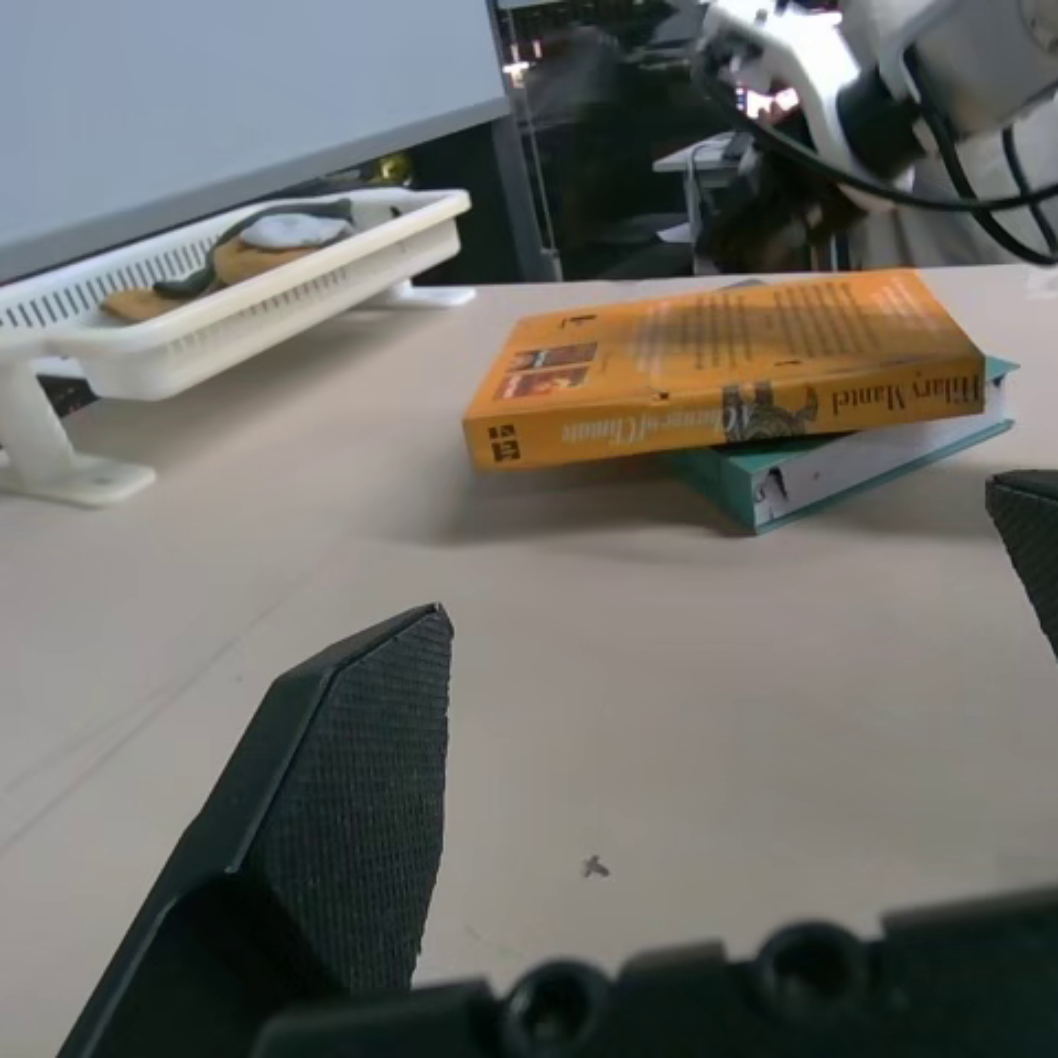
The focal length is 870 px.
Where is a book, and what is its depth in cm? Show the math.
Pixel: (836, 353)
Endpoints: (474, 396), (968, 339)
Apparent size = √((968 − 474)² + (396 − 339)²) = 497 px
Physical size ≈ 22.2 cm
Depth = focal length × physical size ÷ apparent size = 870 × 22.2 ÷ 497 = 38.9 cm
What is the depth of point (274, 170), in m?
0.847
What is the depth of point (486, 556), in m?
0.369
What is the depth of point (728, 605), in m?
0.338
